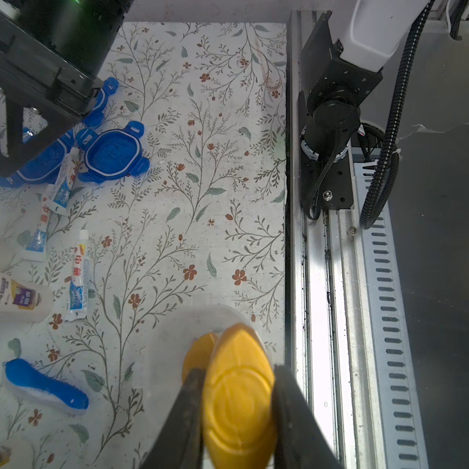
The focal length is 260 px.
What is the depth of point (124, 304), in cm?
32.4
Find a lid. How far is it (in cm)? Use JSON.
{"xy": [239, 434], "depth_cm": 6.8}
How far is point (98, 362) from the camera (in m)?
0.30
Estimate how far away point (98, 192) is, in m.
0.38
